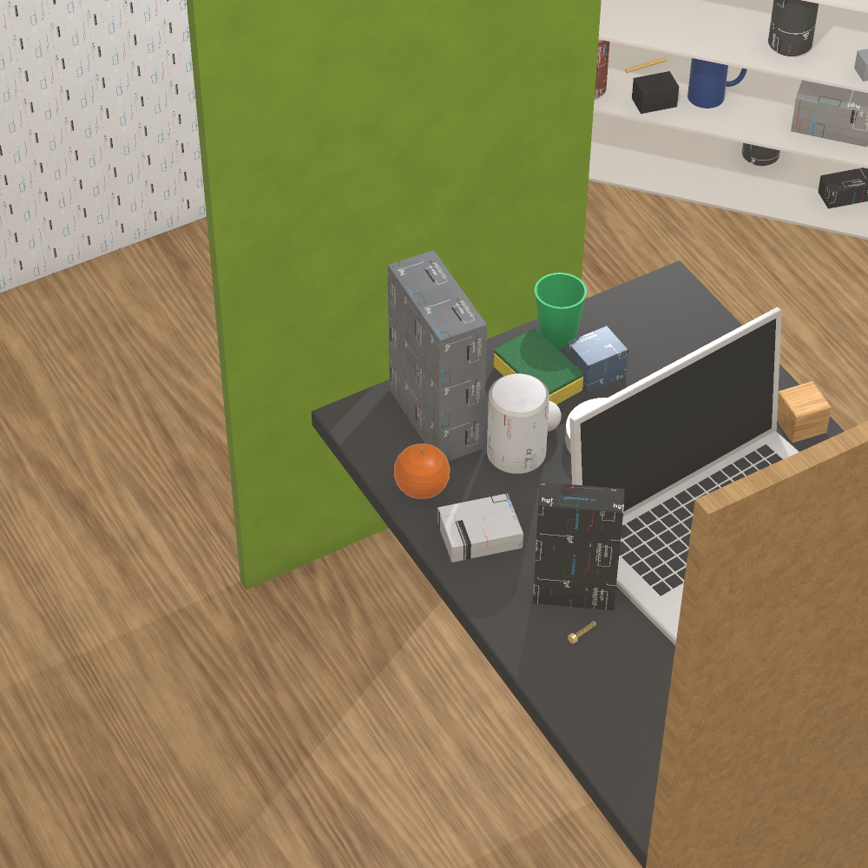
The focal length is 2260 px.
Question: please estimate depth for the can at (517, 423)
(Unit: feet) Answer in a sentence.
Answer: It's roughly 9.0 ft from the lens.

Question: Which is at less depth: the box at (480, 528) or pixel (318, 444)? Answer in a sentence.
Answer: The closer one is the box at (480, 528).

Question: Tell me the distance from the camera to the bolt at (582, 631). (Unit: feet) Tell me briefly.
Answer: 8.6 ft or so.

Question: Estimate how far from the lens the cube at (803, 411) is. (Unit: feet) Answer in a sentence.
Answer: It's roughly 9.2 ft from the lens.

